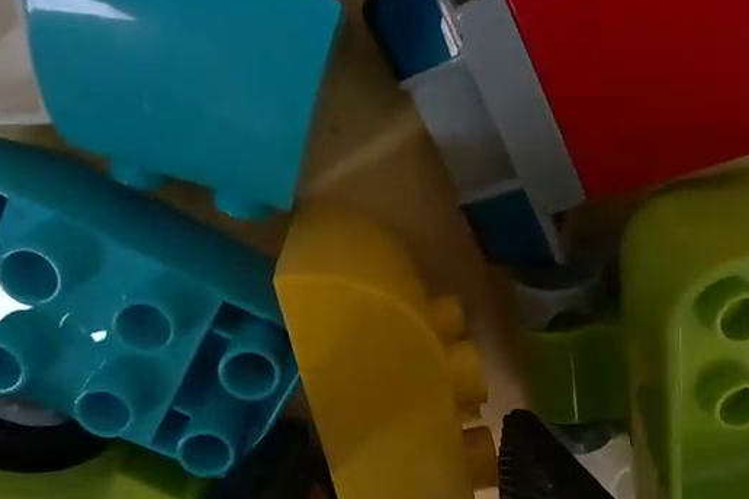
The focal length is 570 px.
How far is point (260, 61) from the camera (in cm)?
6.4
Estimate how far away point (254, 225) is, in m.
0.099
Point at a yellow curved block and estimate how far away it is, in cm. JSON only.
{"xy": [372, 388], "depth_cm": 7.4}
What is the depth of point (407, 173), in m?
0.099
